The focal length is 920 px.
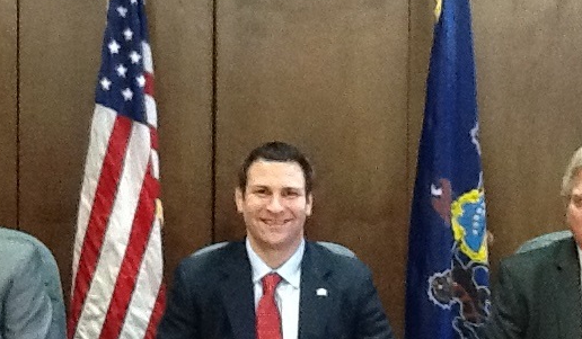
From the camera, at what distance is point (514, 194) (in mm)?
3609

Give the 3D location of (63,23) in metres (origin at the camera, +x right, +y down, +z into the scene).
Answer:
(-0.87, -0.56, 3.50)

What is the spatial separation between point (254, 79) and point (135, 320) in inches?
40.3

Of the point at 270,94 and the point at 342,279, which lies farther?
the point at 270,94

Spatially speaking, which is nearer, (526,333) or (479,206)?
(526,333)

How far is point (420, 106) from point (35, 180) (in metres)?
1.52

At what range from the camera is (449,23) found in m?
3.34

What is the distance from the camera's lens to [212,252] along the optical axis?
2632 millimetres

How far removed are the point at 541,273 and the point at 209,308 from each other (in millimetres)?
902

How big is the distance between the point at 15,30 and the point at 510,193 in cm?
202

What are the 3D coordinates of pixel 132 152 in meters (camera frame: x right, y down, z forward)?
(-0.57, -0.06, 3.29)

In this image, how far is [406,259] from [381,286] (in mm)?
147

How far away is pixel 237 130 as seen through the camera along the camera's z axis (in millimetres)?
3548

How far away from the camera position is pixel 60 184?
3.52 meters

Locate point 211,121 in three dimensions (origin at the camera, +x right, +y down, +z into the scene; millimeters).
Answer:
(-308, -188, 3543)

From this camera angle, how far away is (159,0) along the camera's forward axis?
3.51m

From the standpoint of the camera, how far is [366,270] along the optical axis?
2637 mm

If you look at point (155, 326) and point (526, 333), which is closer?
point (526, 333)

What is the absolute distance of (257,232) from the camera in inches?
102

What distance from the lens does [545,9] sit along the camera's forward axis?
3598 mm

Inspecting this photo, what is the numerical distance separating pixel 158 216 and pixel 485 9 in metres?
1.49
